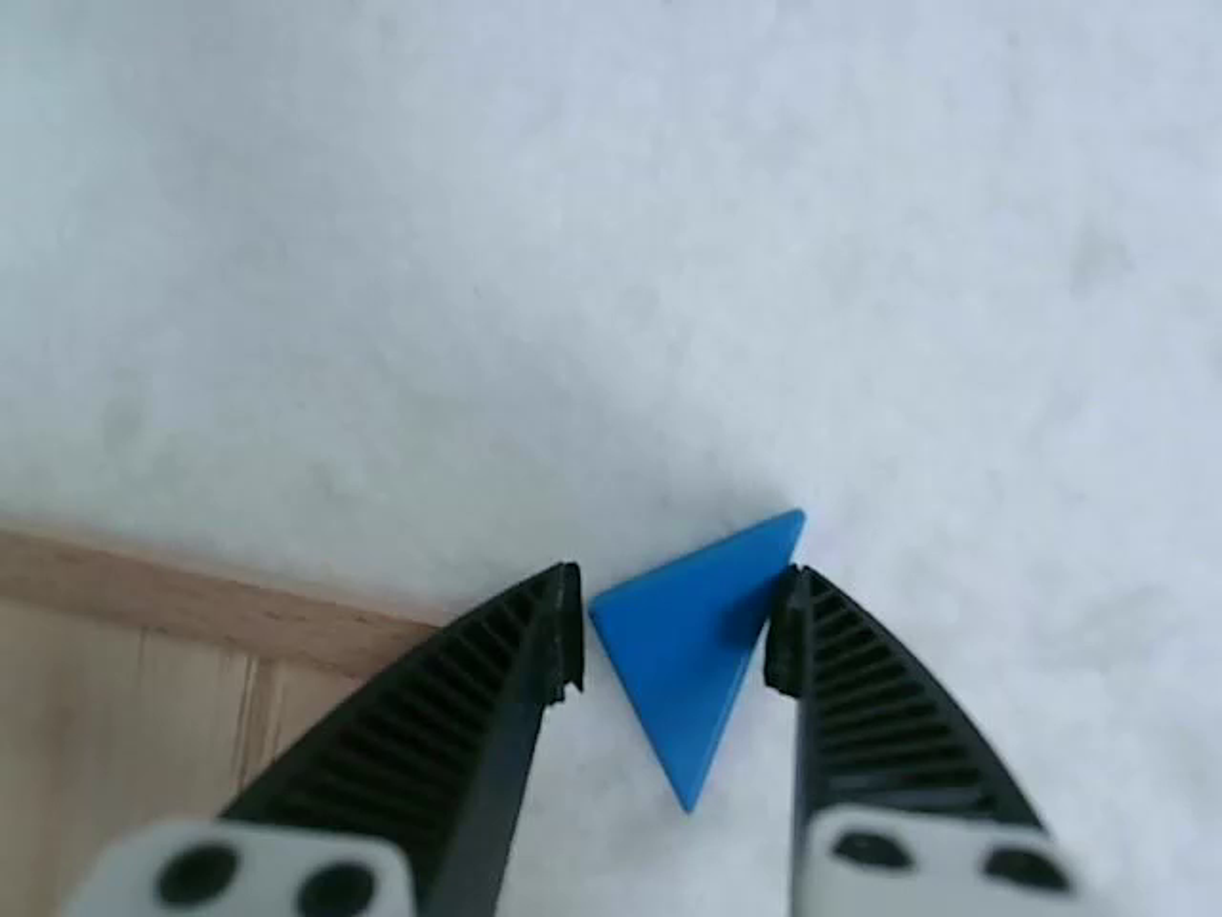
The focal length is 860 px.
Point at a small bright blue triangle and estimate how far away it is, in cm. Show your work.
Location: (680, 625)
Opposite edges: (593, 603), (746, 661)
Apparent size = sqrt((746 - 593)^2 + (661 - 603)^2) = 164 px
Actual size ≈ 2.5 cm
Distance from the camera = focal length * actual size / apparent size = 860 * 2.5 / 164 = 13.1 cm
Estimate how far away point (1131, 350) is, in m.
0.130
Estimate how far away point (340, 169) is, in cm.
14.7
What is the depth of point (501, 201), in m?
0.144
